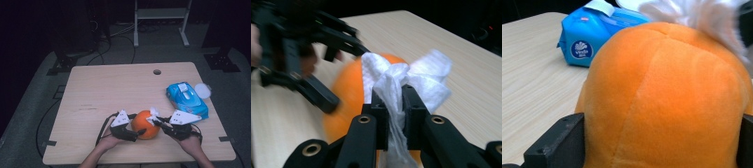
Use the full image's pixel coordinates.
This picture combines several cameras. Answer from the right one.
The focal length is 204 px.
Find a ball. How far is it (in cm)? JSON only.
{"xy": [663, 122], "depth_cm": 7.3}
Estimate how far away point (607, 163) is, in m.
0.078
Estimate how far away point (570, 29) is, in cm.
29.4
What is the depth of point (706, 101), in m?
0.075
